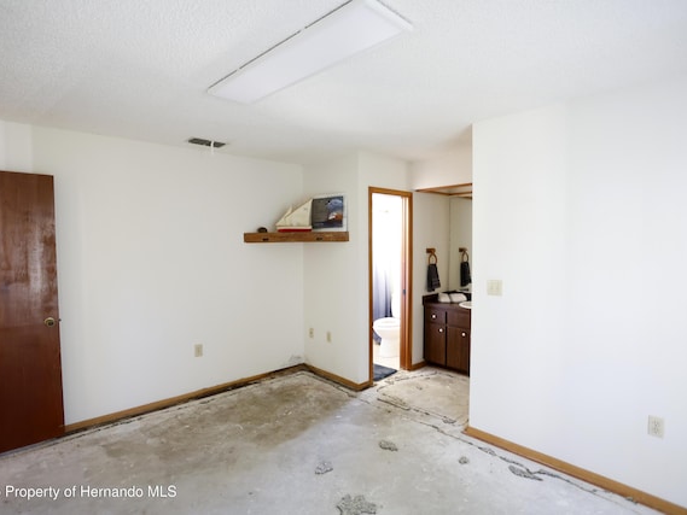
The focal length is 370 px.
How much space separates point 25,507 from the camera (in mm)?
2059

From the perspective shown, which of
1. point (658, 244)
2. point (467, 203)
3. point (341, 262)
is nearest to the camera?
point (658, 244)

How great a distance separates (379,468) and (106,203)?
113 inches

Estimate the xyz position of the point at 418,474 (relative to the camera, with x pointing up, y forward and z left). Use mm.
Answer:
(-1364, 2337, -469)

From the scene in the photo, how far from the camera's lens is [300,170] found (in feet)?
14.1

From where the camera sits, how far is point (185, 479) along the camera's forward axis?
2301mm

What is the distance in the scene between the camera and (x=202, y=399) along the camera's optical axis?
3457mm

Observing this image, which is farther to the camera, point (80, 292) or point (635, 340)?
point (80, 292)

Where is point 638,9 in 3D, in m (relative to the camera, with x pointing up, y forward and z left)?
(0.93, 1.39, -1.10)

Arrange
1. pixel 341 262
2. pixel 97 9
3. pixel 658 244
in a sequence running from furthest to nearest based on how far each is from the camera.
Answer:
pixel 341 262 > pixel 658 244 > pixel 97 9

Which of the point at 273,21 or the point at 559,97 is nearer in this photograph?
the point at 273,21

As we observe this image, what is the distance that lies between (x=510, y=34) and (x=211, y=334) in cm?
334

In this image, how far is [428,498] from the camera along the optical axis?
2116mm

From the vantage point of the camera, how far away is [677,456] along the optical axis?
200 centimetres

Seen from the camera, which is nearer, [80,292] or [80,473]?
[80,473]

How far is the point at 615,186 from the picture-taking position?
2.17 m

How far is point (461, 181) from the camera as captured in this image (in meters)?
3.68

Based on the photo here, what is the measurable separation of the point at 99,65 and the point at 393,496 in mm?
2756

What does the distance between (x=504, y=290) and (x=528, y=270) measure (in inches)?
8.5

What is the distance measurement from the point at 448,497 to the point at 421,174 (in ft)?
9.73

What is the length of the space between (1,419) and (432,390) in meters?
3.41

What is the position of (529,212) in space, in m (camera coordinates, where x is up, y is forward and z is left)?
(0.30, 2.51, -1.25)

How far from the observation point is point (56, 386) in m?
2.72
